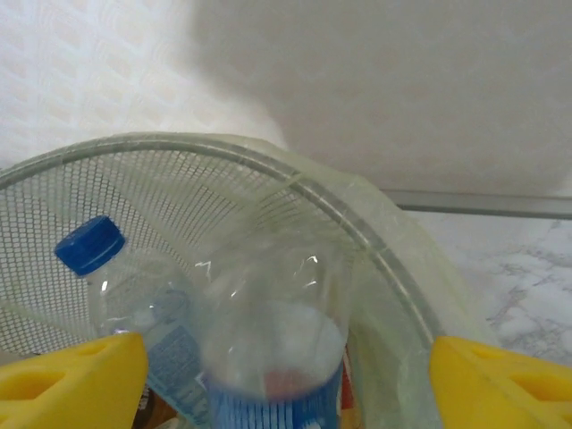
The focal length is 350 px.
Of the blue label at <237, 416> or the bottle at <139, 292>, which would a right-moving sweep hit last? the blue label
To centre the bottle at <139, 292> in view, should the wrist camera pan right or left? left
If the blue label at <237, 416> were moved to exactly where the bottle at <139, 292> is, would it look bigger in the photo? no
